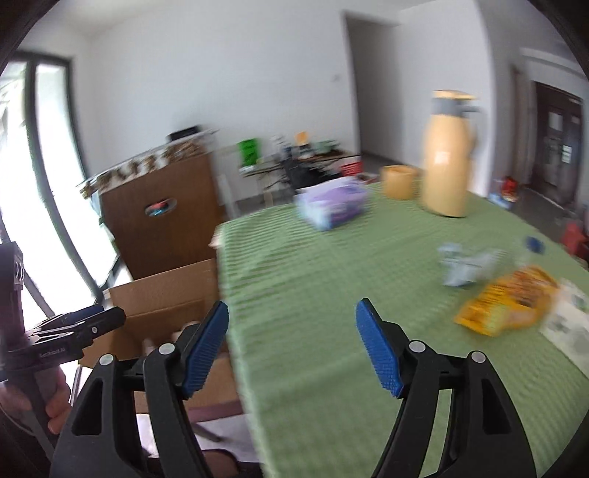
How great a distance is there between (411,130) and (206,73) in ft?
9.44

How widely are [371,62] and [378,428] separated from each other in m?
4.37

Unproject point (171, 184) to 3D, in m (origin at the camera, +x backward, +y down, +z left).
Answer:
(-0.592, -0.177, 0.362)

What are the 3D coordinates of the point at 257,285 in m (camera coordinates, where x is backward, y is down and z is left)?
(-0.365, 0.070, 0.057)

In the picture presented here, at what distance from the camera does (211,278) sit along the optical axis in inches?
18.37

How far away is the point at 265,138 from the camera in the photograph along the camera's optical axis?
226.3cm

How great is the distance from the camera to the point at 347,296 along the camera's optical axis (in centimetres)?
32.1

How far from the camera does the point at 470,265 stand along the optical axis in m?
0.26

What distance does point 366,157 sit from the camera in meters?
3.88

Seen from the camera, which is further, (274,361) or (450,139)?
(450,139)

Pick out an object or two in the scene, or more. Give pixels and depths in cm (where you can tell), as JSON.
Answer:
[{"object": "purple tissue pack", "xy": [333, 206], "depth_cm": 46.1}, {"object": "green tablecloth", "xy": [331, 294], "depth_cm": 32.9}, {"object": "printed sheet", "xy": [569, 331]}, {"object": "yellow snack wrapper", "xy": [512, 302]}, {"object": "box", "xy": [162, 294], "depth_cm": 44.5}, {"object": "yellow thermos jug", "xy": [447, 158], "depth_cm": 40.6}]

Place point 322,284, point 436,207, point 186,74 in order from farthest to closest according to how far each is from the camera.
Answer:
point 186,74 → point 436,207 → point 322,284

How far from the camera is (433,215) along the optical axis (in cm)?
48.2

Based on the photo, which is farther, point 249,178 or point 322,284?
point 249,178

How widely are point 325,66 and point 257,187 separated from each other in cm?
168.3

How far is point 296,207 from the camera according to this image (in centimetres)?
59.5

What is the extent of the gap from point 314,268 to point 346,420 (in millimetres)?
252

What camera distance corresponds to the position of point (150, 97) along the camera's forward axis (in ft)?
5.21
